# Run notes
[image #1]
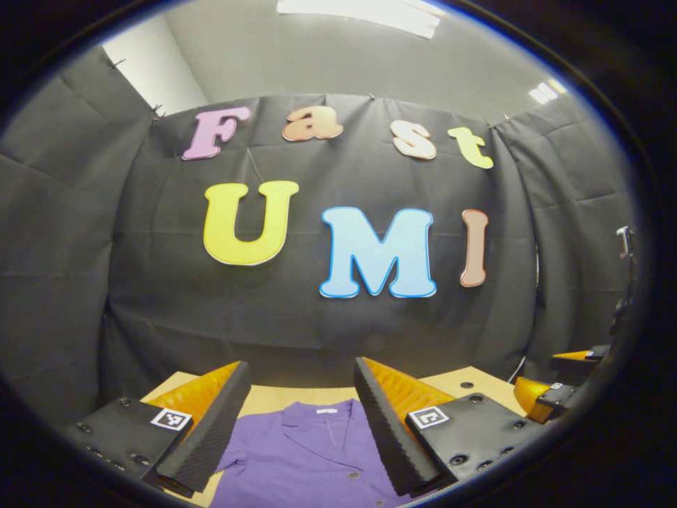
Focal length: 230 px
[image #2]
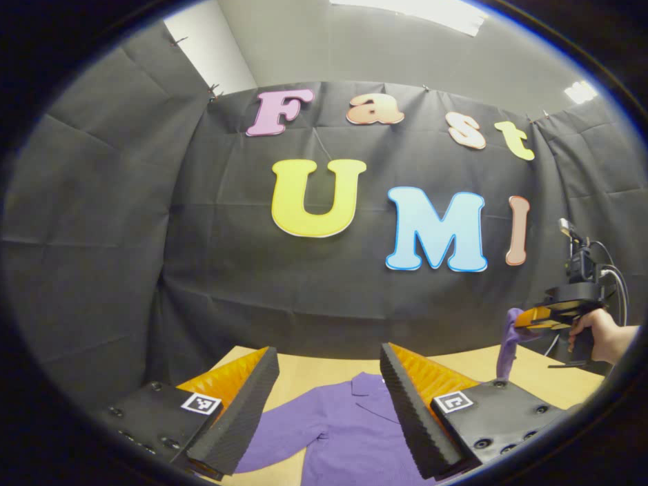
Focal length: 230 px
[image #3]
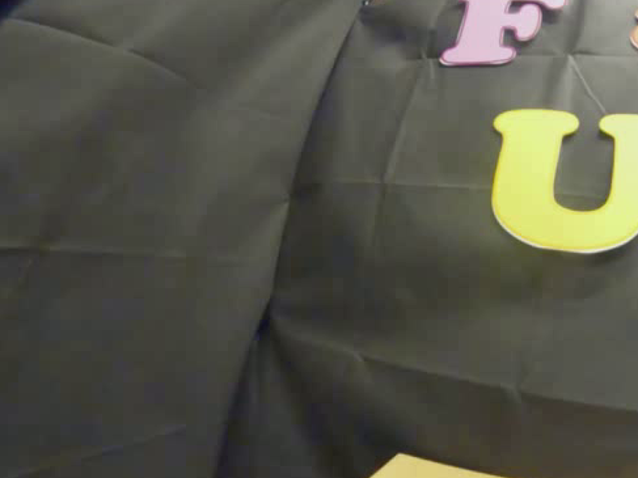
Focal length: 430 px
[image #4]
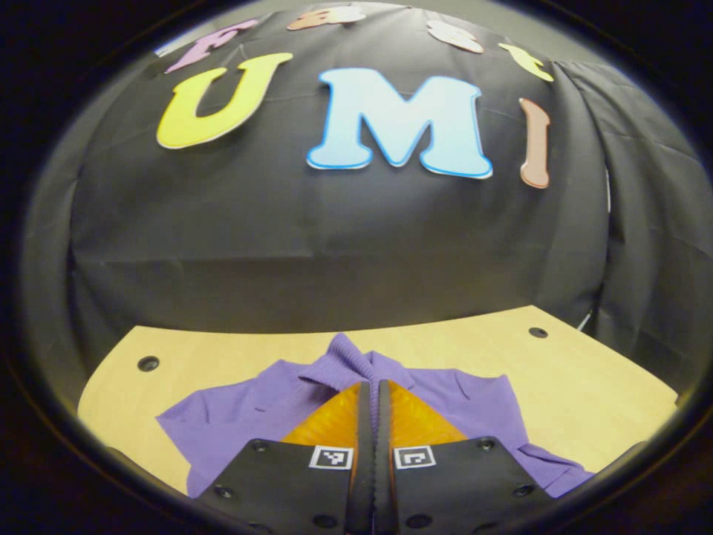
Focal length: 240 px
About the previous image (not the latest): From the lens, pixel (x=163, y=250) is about 0.83 metres away.
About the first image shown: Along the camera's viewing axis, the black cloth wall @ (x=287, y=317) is 0.67 metres out.
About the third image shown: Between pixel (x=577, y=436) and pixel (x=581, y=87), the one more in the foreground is pixel (x=577, y=436).
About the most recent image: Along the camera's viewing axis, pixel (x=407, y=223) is 0.46 metres out.
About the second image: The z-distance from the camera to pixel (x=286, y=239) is 0.76 metres.
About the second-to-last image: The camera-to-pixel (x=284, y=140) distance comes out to 1.11 metres.
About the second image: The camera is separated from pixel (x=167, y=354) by 0.75 metres.
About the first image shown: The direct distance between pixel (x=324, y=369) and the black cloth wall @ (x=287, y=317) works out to 0.24 metres.
